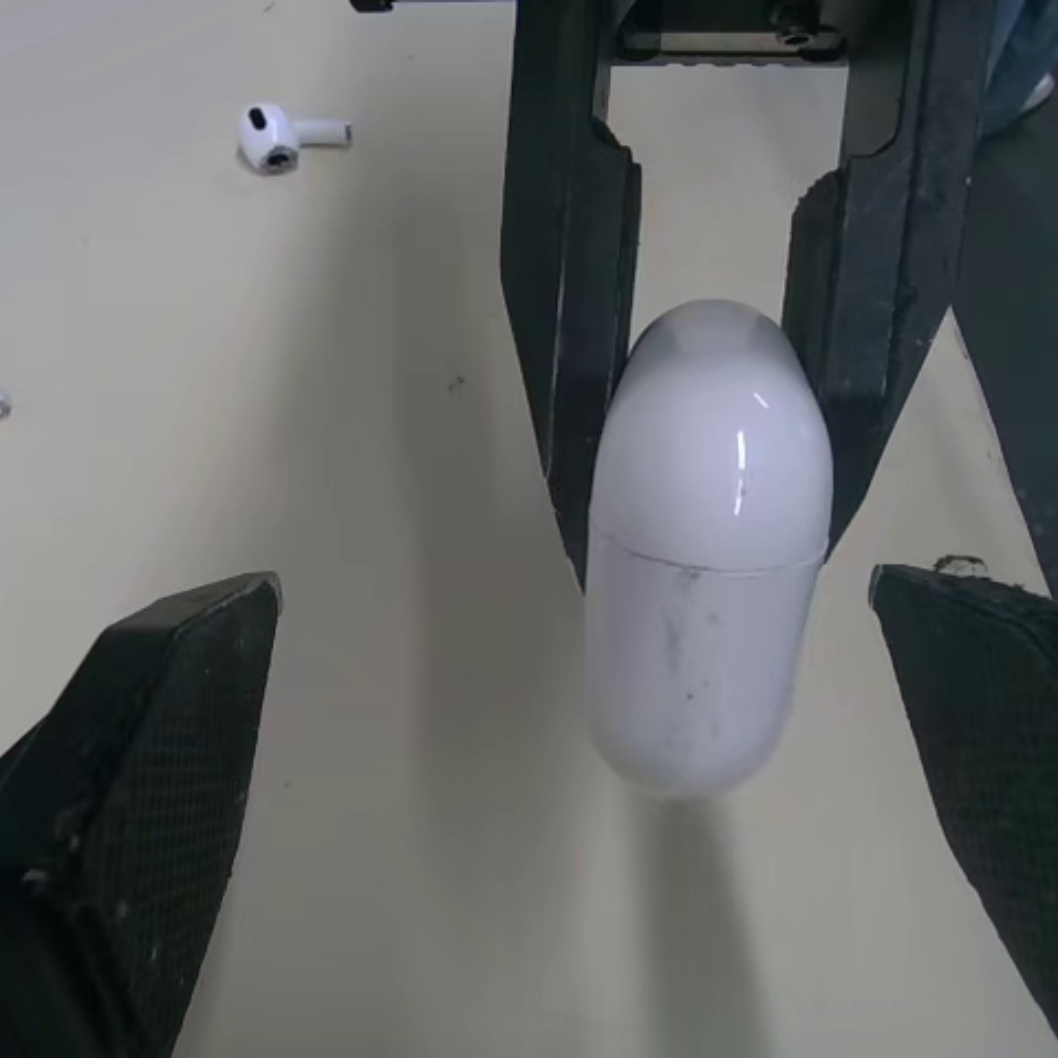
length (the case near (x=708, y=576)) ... 0.05 m
